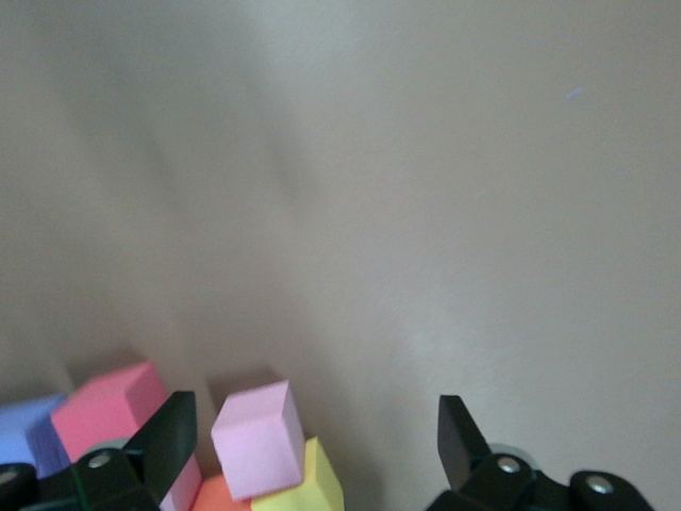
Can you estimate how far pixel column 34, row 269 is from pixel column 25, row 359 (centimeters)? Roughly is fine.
8
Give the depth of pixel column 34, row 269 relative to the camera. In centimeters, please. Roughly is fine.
35
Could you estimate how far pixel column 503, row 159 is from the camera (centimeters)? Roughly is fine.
36
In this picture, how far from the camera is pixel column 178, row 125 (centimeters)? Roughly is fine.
34
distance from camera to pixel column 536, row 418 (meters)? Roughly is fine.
0.40
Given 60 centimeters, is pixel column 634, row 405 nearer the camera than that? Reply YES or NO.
YES.
